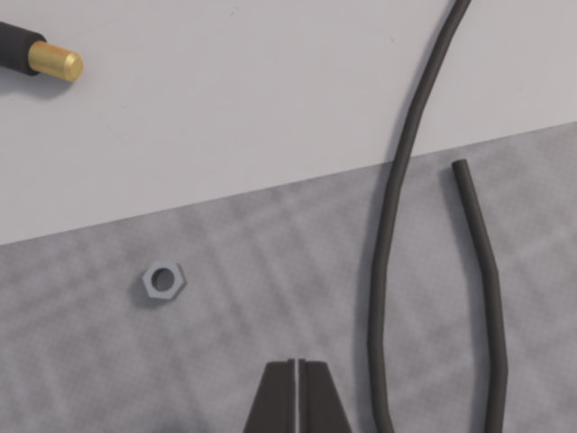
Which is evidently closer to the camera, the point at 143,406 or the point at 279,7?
the point at 143,406

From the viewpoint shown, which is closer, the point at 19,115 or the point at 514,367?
the point at 514,367

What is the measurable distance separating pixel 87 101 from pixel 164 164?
0.03m

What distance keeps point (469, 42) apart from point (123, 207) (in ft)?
0.36

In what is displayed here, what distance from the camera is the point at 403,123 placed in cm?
14.6

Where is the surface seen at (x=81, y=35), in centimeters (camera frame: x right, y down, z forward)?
(-6.3, -5.5, 15.8)

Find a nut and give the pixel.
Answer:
(153, 276)

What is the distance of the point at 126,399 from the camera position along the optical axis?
0.14 metres

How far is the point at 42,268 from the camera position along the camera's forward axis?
0.14 meters

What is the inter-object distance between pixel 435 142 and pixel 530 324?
5.4cm

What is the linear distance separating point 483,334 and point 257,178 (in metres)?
0.07

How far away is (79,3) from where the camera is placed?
6.33 inches

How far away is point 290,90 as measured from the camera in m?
0.15

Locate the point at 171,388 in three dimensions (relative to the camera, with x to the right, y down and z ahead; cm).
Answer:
(-3.1, 4.5, 13.5)

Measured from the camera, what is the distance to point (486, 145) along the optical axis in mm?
144

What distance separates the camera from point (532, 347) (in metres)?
0.13

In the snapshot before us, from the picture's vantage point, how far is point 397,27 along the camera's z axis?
0.501 ft
